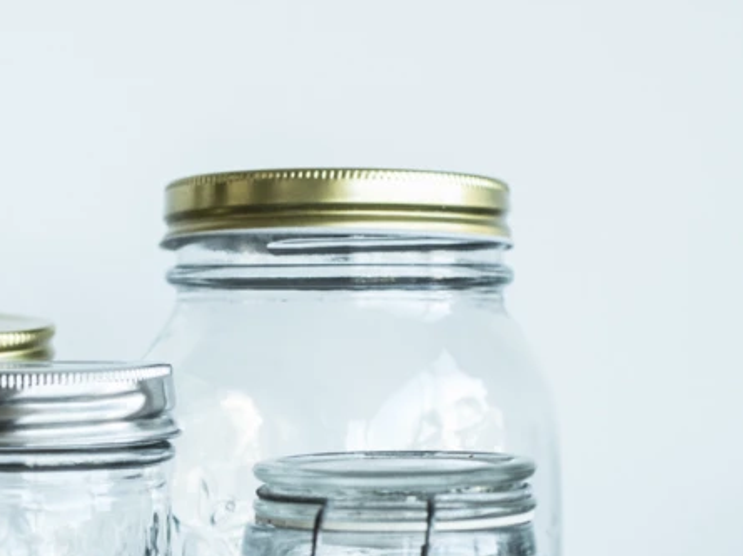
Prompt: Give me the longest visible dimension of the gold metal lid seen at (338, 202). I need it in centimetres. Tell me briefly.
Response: close to 8.3 cm

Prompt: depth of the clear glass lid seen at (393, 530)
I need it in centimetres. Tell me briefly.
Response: The camera is 63.6 cm from the clear glass lid seen at (393, 530).

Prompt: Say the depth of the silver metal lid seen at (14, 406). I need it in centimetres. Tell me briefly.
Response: I'd say 65.3 cm.

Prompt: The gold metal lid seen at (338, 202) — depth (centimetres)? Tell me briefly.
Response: Close to 71.3 cm.

